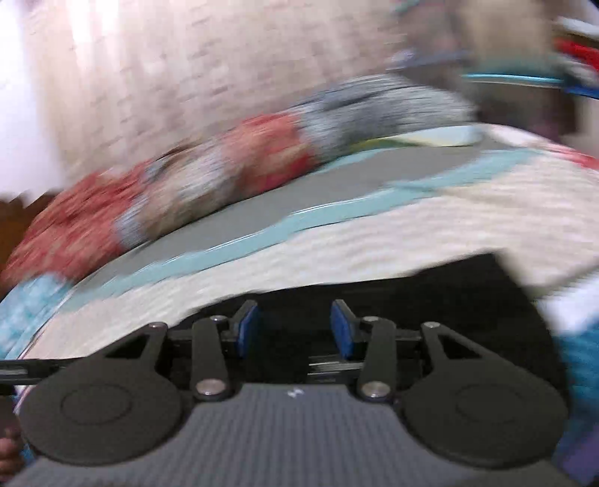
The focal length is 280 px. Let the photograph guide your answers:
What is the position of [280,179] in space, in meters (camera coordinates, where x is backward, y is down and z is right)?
(-0.770, -0.166, -0.038)

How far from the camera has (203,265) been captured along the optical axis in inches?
20.80

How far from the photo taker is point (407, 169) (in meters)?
0.536

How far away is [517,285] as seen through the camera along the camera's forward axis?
0.656 feet

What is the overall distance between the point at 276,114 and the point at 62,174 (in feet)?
4.486

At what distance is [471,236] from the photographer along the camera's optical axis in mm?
289

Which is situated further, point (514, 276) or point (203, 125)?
point (203, 125)

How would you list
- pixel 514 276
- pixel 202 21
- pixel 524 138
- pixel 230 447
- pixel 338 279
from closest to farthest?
pixel 230 447
pixel 514 276
pixel 338 279
pixel 524 138
pixel 202 21

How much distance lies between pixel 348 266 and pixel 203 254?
1.122 feet

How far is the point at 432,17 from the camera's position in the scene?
28.19 inches

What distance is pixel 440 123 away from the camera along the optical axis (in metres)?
0.659

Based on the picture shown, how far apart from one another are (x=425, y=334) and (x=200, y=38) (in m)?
1.504

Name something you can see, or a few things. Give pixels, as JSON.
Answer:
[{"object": "pants", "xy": [430, 292]}]

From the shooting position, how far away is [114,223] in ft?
2.589

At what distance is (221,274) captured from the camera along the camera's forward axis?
18.56 inches

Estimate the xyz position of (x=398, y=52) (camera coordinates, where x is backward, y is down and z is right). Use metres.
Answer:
(-1.128, -0.951, 0.536)

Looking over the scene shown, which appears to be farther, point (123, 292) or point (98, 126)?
point (98, 126)

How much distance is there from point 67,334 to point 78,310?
136mm
